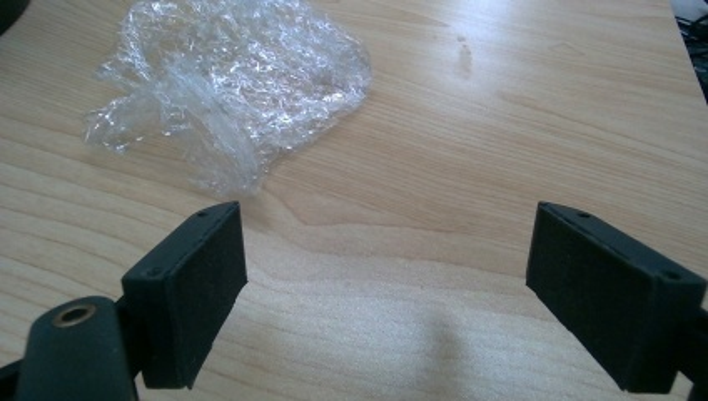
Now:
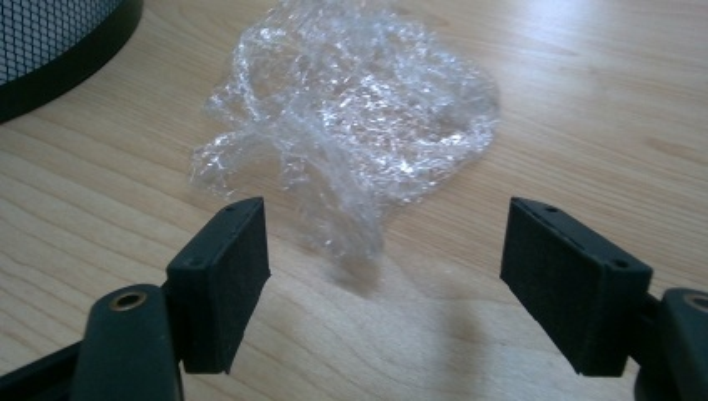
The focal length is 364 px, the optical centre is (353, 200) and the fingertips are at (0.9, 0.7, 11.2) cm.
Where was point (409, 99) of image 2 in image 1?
[293, 63]
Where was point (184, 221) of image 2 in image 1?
[83, 178]
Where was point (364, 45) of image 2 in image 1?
[250, 16]
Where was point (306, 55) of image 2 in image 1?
[196, 26]
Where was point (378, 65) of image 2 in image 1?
[263, 34]
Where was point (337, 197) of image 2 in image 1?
[225, 148]
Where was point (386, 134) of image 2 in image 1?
[274, 95]
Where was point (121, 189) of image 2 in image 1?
[15, 155]
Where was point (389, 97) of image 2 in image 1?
[275, 62]
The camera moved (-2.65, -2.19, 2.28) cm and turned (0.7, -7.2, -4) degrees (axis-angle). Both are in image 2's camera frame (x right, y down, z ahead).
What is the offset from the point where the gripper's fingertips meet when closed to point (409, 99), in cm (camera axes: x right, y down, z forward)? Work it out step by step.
In image 1: (293, 63)
Lens distortion: small
Without the rotation = (293, 63) rotated by (-0.7, 7.2, 4) degrees = (349, 67)
Shift in x = 349 - 409 = -60 px
Pixels from centre = 349 - 353 = -4 px
Depth = (focal length · move right - pixels from centre · move ahead) / shift = (364 · (-2.65) - (-4) · 2.28) / (-60) = (-964.6 - (-9.12)) / (-60) = -955.48 / (-60) = 15.9 cm
Right of the camera = (x - centre x) · depth / focal length = (409 - 353) · 15.9 / 364 = 2.4 cm
Down from the camera = (y - centre y) · depth / focal length = (99 - 200) · 15.9 / 364 = -4.4 cm
From the fingertips = (right, down, depth) - fingertips = (2.4, -4.4, 15.9) - (0.9, 0.7, 11.2) = (1.5, -5.1, 4.7) cm
Between the fingers? no
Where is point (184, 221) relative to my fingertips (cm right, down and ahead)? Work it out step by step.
In image 1: (83, 178)
Lens distortion: small
Without the rotation = (83, 178) rotated by (-0.7, 7.2, 4) degrees = (150, 168)
Shift in y = 168 - 221 = -53 px
Pixels from centre = 168 - 200 = -32 px
Depth = (focal length · move down - pixels from centre · move ahead) / shift = (364 · (-2.19) - (-32) · 2.28) / (-53) = (-797.16 - (-72.96)) / (-53) = -724.2 / (-53) = 13.7 cm
Right of the camera = (x - centre x) · depth / focal length = (184 - 353) · 13.7 / 364 = -6.4 cm
Down from the camera = (y - centre y) · depth / focal length = (221 - 200) · 13.7 / 364 = 0.8 cm
From the fingertips = (right, down, depth) - fingertips = (-6.4, 0.8, 13.7) - (0.9, 0.7, 11.2) = (-7.3, 0.1, 2.5) cm
Between the fingers? no
